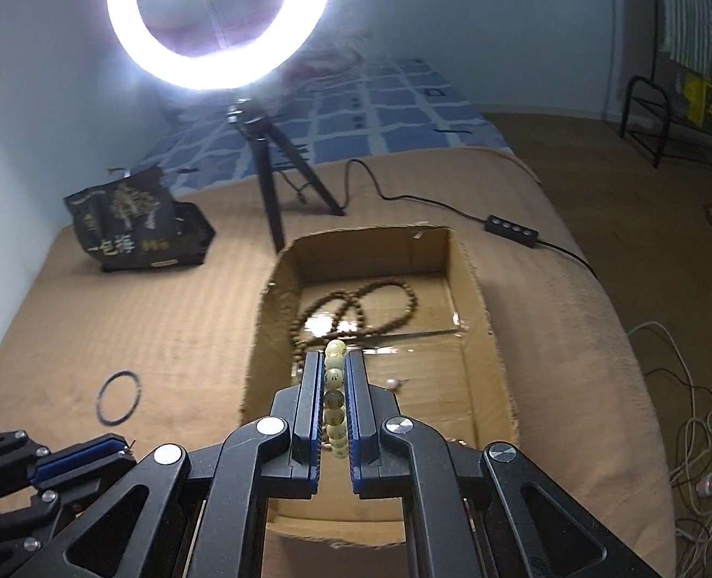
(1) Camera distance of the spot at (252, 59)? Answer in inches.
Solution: approx. 10.2 in
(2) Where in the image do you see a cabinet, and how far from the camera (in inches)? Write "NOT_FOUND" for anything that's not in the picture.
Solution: NOT_FOUND
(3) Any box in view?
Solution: yep
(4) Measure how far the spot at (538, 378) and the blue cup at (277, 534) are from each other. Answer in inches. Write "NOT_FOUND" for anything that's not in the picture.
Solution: NOT_FOUND
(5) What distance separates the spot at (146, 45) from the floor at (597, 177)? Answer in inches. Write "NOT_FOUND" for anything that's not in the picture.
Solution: approx. 55.6 in
